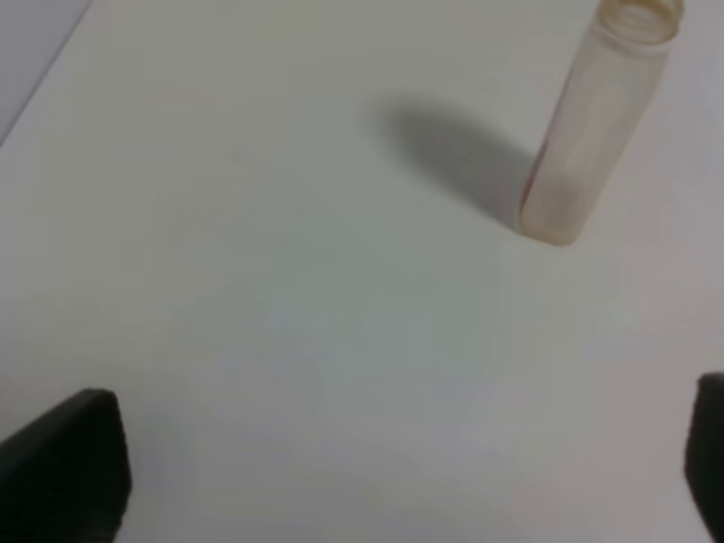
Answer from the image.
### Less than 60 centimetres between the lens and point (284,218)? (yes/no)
Yes

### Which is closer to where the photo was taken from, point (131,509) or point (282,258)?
Point (131,509)

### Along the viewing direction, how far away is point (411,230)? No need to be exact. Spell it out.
Forty-four centimetres

